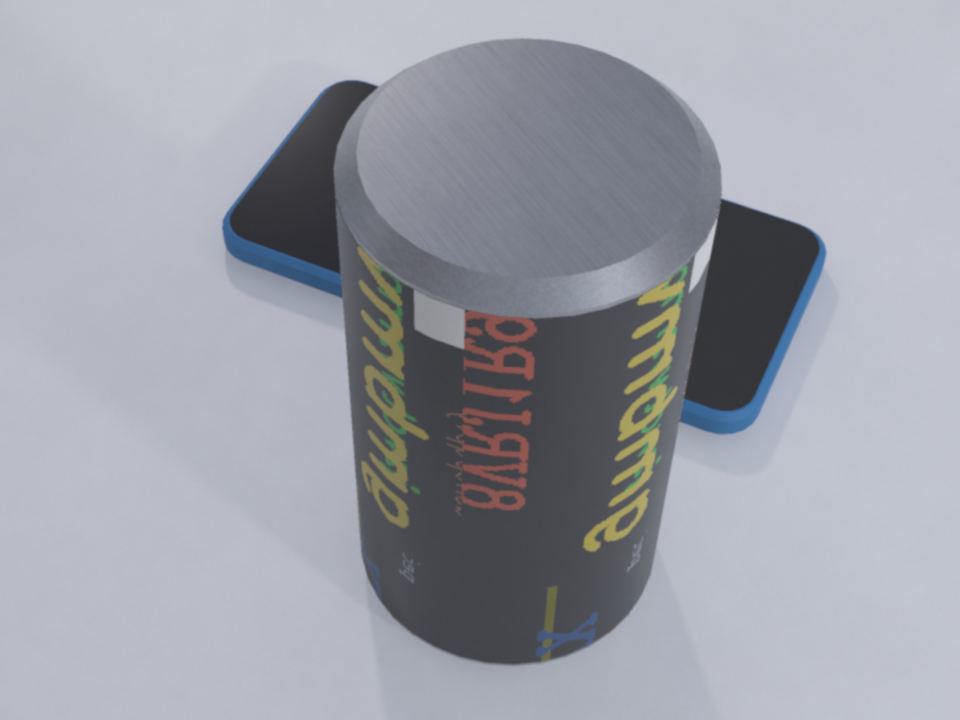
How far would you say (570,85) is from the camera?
0.28m

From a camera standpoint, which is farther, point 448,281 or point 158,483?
point 158,483

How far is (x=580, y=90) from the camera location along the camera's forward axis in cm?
28.4

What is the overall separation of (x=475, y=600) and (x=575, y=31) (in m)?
0.22

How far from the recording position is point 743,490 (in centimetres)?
38.0

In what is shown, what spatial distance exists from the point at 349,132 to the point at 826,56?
0.24 m

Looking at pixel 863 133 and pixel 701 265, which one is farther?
pixel 863 133

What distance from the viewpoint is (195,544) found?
1.206 ft

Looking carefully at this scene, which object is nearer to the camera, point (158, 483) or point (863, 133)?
point (158, 483)

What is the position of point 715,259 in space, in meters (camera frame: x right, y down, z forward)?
(0.060, -0.026, 0.414)

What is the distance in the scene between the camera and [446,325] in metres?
0.26

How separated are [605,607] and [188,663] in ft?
0.29

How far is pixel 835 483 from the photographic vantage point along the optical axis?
38.1 cm

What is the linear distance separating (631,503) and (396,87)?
91 millimetres

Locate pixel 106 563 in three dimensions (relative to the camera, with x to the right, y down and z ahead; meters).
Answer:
(-0.083, 0.045, 0.364)

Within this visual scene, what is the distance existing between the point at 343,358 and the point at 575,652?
0.10m

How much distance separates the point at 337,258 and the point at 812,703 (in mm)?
160

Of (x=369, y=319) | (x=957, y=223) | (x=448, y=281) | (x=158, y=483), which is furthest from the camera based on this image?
(x=957, y=223)

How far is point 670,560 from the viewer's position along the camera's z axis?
36.7 cm

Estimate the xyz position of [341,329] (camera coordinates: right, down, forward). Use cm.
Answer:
(-3.5, -0.8, 40.8)

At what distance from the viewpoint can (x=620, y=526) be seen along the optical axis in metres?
0.32

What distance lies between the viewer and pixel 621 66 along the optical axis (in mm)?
288

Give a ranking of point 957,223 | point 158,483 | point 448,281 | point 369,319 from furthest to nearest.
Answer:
point 957,223
point 158,483
point 369,319
point 448,281
